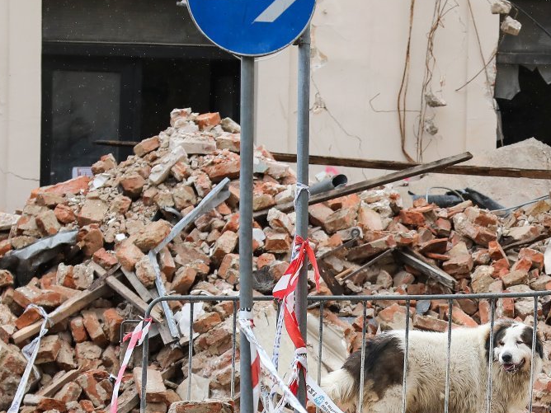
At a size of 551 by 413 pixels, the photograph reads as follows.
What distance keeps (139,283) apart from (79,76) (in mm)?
8058

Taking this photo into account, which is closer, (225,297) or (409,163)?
(225,297)

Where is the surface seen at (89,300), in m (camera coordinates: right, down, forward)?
(-1.54, 0.78, 16.23)

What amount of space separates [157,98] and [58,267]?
749cm

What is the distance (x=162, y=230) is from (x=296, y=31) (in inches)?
313

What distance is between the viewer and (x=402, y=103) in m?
23.5

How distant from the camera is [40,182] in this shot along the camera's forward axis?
23.3 m

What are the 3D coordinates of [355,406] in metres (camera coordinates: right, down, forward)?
(0.50, 1.26, 12.35)

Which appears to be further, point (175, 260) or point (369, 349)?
point (175, 260)

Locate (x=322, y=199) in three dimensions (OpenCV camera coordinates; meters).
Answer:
(0.42, -0.07, 17.70)

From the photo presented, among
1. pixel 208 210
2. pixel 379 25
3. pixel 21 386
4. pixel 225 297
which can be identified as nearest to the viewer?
pixel 225 297

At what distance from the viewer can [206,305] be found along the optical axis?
51.6 ft

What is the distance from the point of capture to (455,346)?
12312mm

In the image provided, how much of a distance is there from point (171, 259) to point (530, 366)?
5.22 m

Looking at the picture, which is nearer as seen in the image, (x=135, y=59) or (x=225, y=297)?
(x=225, y=297)

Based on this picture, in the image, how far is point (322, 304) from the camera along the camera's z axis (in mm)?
11760

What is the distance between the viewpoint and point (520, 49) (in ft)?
80.5

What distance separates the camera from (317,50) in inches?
920

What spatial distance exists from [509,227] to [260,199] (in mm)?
2727

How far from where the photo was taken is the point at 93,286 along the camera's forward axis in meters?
16.4

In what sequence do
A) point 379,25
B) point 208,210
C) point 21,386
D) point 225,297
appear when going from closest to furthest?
point 225,297
point 21,386
point 208,210
point 379,25

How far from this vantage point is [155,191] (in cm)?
1821

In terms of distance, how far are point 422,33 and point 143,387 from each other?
1272cm
